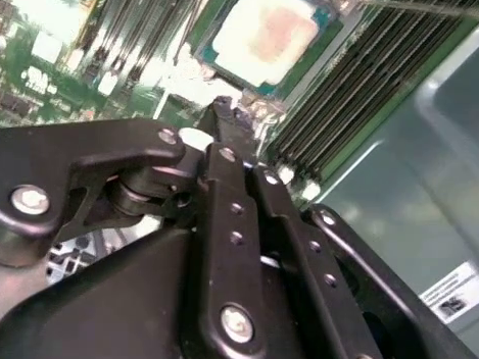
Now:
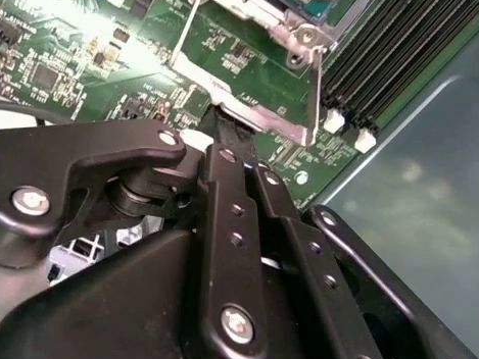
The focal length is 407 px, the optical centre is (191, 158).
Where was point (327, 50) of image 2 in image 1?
[278, 119]
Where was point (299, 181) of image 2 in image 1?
hidden
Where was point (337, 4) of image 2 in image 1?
[283, 86]
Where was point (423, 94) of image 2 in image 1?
[359, 151]
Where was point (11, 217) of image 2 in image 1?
on the gripper
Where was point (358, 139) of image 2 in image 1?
[306, 189]
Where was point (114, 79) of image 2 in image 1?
hidden
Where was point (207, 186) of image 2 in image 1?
on the gripper
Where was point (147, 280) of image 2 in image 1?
on the gripper
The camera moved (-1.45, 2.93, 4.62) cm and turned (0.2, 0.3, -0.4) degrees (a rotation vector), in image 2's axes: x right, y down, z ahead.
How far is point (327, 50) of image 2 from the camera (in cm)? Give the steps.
In image 1: (278, 119)
Lens distortion: small
Corrected for the turn = (278, 119) rotated by (-0.2, -0.3, 0.4) degrees = (276, 121)
Parallax in y = 121 − 50 = 71 px
Pixels from centre = 121 − 158 = -37 px
Depth = (focal length × move down − pixels from centre × move ahead) / parallax = (407 × 2.93 − (-37) × 4.62) / 71 = (1192.51 − (-170.94)) / 71 = 1363.45 / 71 = 19.2 cm
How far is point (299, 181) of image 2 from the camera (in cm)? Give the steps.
In image 1: hidden, so can't triangulate
Estimated depth ≈ 23.1 cm
